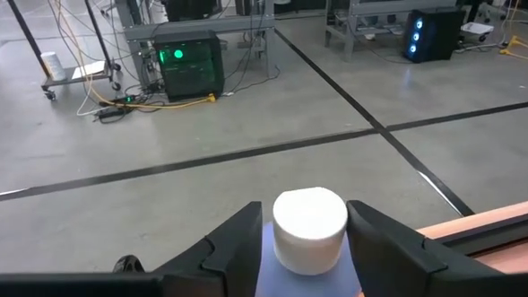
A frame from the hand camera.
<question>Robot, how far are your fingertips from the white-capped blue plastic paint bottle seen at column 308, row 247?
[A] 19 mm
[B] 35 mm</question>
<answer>A</answer>
